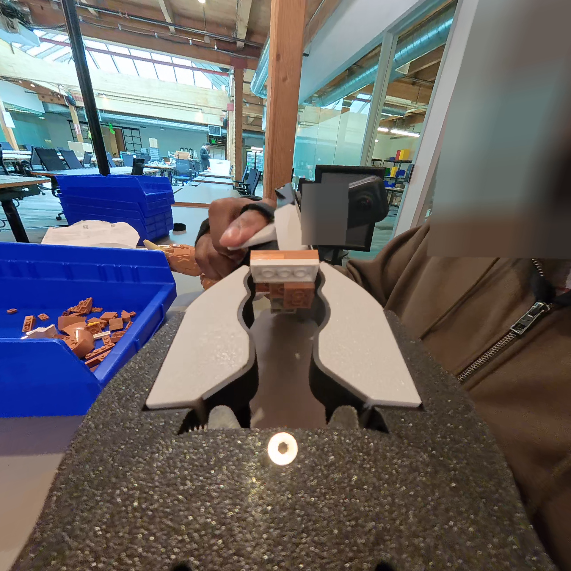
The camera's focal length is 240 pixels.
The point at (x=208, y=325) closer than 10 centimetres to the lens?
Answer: yep
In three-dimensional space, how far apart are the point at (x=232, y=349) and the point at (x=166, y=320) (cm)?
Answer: 35.0 centimetres
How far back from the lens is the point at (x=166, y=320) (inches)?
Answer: 15.0 inches
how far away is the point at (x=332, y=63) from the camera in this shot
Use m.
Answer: 3.589 metres
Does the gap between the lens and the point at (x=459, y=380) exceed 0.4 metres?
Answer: nope
